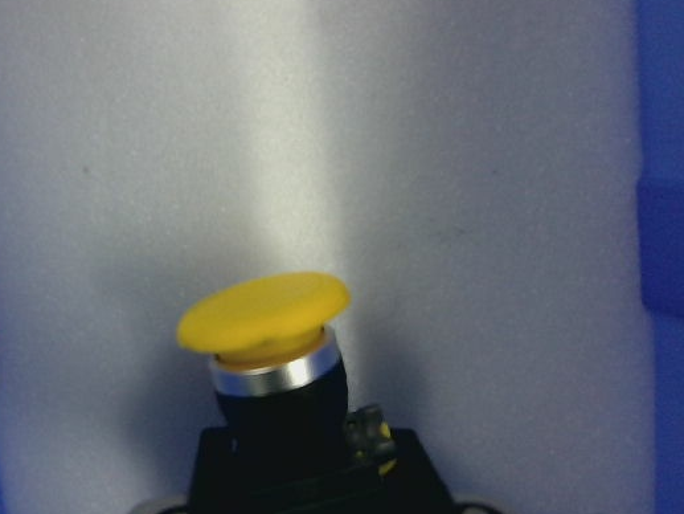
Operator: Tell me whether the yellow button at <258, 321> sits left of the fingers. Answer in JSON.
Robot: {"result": true}
